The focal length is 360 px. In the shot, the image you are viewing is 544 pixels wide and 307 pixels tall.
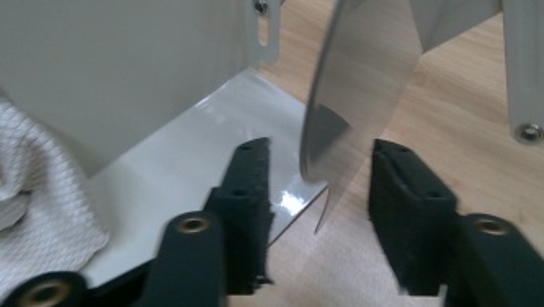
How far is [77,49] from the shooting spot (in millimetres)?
139

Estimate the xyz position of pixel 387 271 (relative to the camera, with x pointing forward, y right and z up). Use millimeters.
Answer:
(148, 50, -51)

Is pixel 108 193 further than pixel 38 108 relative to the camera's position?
Yes

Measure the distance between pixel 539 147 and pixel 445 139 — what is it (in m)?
0.053

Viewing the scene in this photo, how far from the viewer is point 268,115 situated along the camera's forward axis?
0.195 metres

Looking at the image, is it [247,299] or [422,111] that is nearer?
[247,299]

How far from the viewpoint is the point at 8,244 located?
0.155 meters

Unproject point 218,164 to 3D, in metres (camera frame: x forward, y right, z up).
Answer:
(0.177, -0.026, -0.005)

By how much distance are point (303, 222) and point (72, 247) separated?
0.099m

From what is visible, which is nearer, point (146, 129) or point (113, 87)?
point (113, 87)

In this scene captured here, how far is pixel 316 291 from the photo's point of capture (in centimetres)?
14.4

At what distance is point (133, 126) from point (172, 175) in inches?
1.22

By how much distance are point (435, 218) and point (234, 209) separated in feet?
0.139

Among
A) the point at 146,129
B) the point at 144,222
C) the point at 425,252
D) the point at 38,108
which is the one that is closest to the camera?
the point at 425,252

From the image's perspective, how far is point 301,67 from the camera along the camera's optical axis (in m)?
0.216

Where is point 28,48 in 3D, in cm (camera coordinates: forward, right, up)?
(12.7, -8.4, 3.7)

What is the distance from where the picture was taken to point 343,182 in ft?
0.551

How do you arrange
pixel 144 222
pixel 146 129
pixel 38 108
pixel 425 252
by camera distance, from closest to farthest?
pixel 425 252
pixel 38 108
pixel 144 222
pixel 146 129

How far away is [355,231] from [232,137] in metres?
0.077

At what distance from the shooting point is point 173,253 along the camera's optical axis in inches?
2.49

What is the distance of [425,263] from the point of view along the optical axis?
0.076m

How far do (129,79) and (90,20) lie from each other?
3.0cm

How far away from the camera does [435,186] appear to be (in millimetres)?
77
